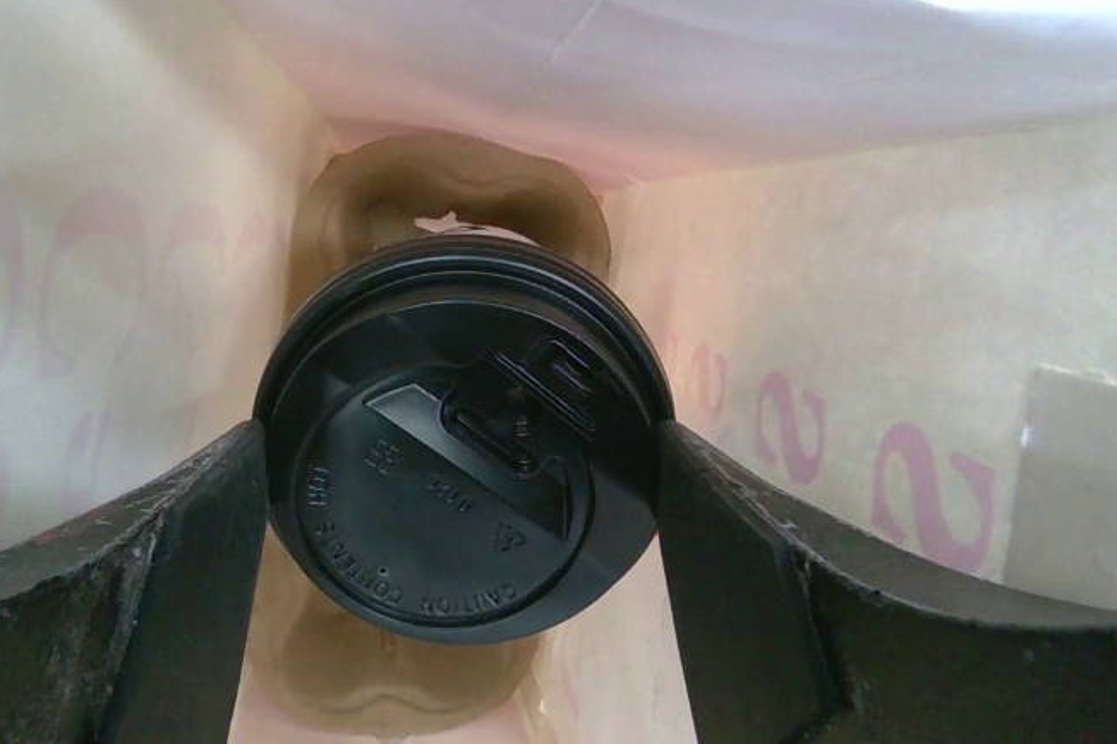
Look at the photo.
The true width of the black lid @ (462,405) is 7.6 cm.
